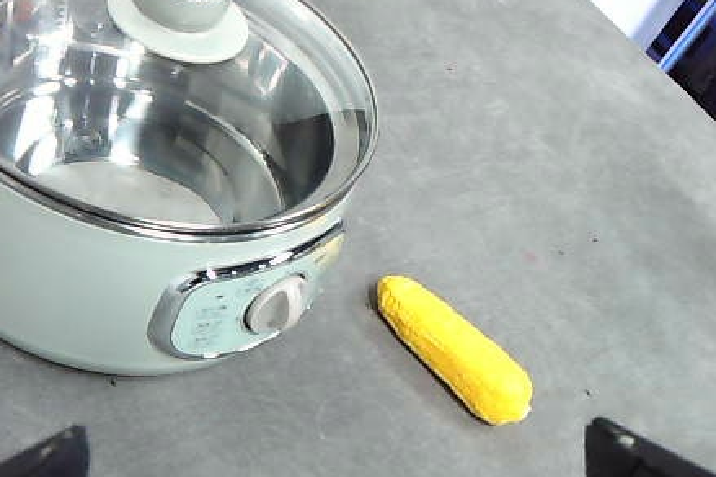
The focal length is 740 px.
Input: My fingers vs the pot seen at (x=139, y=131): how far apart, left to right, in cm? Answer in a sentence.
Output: Seen from the wrist camera, the pot seen at (x=139, y=131) is offset from the fingertips by 13.5 centimetres to the left.
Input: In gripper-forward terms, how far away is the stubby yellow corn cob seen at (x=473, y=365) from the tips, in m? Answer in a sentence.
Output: The forward distance from the fingertips along the approach axis to the stubby yellow corn cob seen at (x=473, y=365) is 0.330 metres.
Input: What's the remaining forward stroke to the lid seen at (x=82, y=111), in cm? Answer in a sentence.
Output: The remaining forward travel before the fingers are even with the lid seen at (x=82, y=111) is 37.7 centimetres.
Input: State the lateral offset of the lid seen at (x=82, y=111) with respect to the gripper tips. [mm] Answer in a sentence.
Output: The lateral shift required before the jaws line up with the lid seen at (x=82, y=111) is 165 millimetres to the left.
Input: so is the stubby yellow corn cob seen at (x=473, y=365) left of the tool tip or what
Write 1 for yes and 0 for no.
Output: 0
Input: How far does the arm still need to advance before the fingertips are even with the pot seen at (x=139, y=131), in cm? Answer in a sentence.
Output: Ignoring sideways offset, the pot seen at (x=139, y=131) is ahead of the fingertips along the tool axis by 39.8 centimetres.
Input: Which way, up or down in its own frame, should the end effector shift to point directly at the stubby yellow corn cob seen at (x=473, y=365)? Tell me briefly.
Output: Go down.
